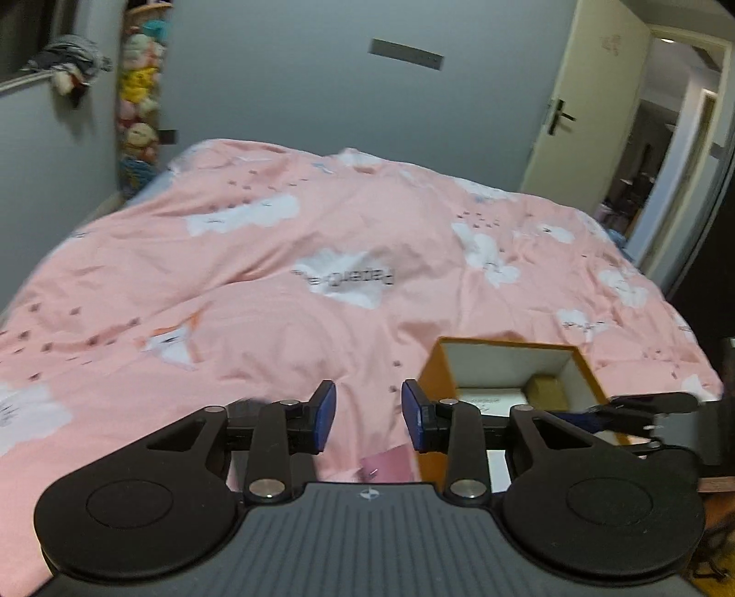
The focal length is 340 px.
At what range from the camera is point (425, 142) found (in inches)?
70.52

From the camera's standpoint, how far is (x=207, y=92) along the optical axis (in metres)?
1.457

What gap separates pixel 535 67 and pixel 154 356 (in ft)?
7.418

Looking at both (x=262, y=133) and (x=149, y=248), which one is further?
(x=262, y=133)

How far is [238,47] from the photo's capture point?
1.337 m

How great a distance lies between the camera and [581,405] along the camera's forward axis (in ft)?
1.143

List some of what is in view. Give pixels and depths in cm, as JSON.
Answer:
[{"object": "pink cloud-print duvet", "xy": [321, 239], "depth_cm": 54.1}, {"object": "open door", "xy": [592, 96], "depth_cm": 153.8}]

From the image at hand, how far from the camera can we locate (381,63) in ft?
4.899

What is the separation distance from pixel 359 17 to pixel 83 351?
1.898m

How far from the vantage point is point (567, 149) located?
1.783 metres

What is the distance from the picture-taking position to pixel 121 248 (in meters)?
0.418

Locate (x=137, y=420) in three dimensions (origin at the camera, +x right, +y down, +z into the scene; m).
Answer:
(-0.178, 0.087, 0.209)

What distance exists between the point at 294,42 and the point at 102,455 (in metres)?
1.929

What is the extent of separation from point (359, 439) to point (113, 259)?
425 millimetres

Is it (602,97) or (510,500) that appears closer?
(510,500)

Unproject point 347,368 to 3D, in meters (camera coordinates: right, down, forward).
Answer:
(-0.024, 0.069, 0.378)

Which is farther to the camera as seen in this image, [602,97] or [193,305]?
[602,97]

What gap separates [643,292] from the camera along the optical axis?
2.456ft
